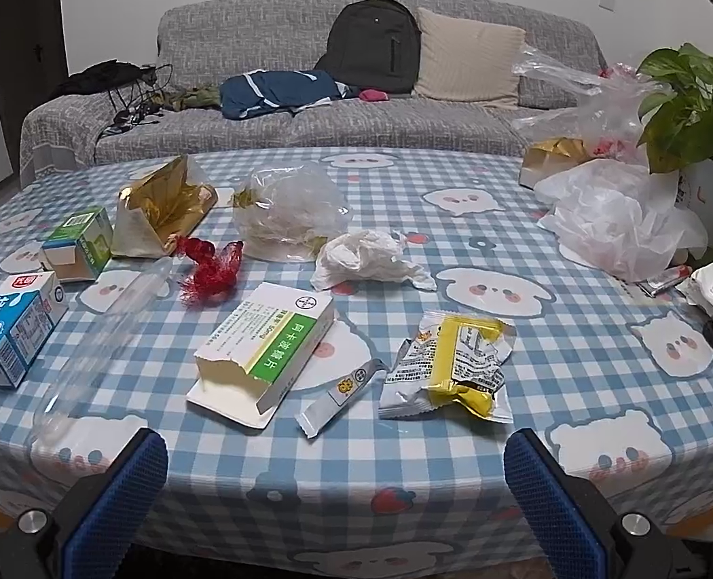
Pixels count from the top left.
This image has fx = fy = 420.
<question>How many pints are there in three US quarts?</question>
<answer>There are six US pints in three US quarts.</answer>
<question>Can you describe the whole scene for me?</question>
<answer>A cluttered table holds small cartons, a yellow and silver wrapper, a crumpled tissue, clear plastic and some red netting or film. White plastic bags and a leafy green plant are on the right side. Behind the table is a grey sofa with a dark backpack, a cream cushion and some clothes on it.</answer>
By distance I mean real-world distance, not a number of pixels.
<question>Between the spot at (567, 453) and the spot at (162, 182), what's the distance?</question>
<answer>44.7 cm</answer>
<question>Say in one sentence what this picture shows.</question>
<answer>A table in front of a grey sofa is scattered with empty boxes, wrappers and plastic bags, with two dark gripper fingers at the bottom of the view.</answer>
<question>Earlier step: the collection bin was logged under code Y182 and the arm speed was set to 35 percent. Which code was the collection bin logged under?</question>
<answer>Code Y182.</answer>
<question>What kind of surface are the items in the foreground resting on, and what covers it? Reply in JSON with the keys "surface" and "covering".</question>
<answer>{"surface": "table", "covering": "blue and white checked tablecloth with cartoon animal faces"}</answer>
